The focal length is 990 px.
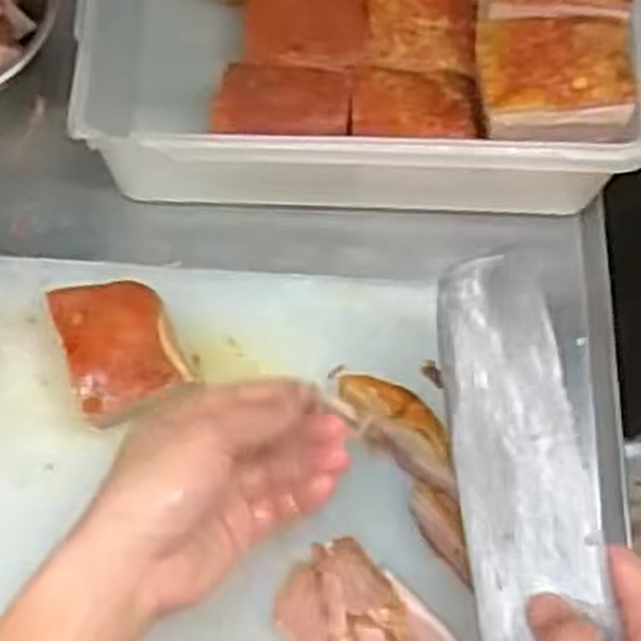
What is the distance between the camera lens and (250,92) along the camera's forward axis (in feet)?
2.192

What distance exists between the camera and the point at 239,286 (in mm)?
656

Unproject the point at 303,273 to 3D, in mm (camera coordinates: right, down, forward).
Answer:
(-12, -32, 678)

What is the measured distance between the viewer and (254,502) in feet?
1.684

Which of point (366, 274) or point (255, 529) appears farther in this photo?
point (366, 274)

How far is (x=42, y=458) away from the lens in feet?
1.966

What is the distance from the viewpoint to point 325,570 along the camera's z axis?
22.66 inches

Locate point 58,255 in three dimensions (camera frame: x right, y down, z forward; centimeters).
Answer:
(-17.7, -4.3, 66.8)

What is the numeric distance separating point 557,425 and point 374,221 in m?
0.275

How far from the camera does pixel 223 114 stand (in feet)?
2.169

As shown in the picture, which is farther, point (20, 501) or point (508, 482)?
point (20, 501)

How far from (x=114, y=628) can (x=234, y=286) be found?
282 millimetres

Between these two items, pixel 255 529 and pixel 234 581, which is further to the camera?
pixel 234 581

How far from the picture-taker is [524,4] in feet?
2.087

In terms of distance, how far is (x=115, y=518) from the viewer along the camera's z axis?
1.413ft

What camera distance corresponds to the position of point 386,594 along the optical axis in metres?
0.564

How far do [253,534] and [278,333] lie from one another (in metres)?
0.169

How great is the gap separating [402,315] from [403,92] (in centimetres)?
15.1

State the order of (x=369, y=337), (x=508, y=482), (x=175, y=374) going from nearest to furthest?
(x=508, y=482) → (x=175, y=374) → (x=369, y=337)

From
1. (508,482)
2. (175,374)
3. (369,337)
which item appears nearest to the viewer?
(508,482)

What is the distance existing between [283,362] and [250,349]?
0.023 meters

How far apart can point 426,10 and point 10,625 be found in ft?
1.608

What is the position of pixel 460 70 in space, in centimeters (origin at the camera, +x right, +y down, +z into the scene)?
(9.4, -16.8, 68.1)
